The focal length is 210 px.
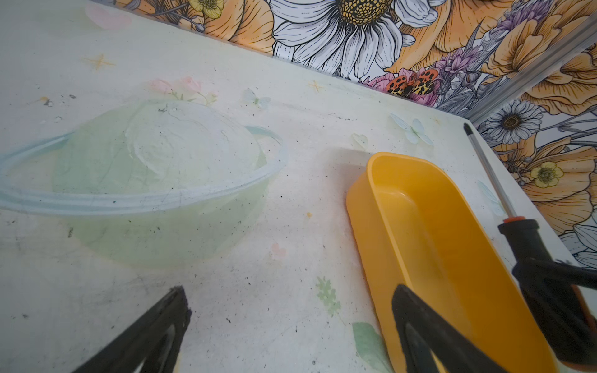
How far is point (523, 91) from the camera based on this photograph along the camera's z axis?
2.016ft

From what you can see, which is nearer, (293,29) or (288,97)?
(288,97)

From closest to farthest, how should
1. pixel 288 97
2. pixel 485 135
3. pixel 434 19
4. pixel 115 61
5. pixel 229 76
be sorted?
1. pixel 115 61
2. pixel 229 76
3. pixel 288 97
4. pixel 434 19
5. pixel 485 135

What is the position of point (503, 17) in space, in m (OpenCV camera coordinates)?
(0.471, -0.337, 0.463)

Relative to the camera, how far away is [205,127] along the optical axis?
0.27m

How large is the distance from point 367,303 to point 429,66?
57.5cm

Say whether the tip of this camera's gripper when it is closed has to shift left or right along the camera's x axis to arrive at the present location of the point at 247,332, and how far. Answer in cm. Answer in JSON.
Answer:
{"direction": "left", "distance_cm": 3.6}

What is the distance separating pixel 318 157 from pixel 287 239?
135 millimetres

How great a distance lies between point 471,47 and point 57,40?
2.556 feet

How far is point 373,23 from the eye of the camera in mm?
428

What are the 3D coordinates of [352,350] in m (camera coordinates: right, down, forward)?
(0.058, 0.151, 0.199)

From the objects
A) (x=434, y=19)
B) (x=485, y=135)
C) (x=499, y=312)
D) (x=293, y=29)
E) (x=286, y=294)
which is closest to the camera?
(x=286, y=294)

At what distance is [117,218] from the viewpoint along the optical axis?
18.2 cm

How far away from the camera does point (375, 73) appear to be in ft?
1.73

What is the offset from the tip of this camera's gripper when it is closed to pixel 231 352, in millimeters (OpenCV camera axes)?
(-47, 76, 71)

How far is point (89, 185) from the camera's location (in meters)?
0.19

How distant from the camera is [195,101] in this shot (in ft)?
0.93

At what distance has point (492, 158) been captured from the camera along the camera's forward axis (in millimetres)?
581

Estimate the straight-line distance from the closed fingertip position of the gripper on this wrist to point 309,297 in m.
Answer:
0.13

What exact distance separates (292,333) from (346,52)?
50.1 centimetres

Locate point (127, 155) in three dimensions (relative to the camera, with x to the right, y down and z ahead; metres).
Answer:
(-0.167, -0.024, 0.212)

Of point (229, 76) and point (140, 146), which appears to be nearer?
point (140, 146)

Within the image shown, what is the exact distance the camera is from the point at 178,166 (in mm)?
227

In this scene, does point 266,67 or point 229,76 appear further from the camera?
point 266,67

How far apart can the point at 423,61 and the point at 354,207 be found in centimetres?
47.6

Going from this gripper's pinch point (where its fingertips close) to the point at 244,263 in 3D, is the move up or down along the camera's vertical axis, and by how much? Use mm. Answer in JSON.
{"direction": "down", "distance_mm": 24}

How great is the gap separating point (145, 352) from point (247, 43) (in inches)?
18.68
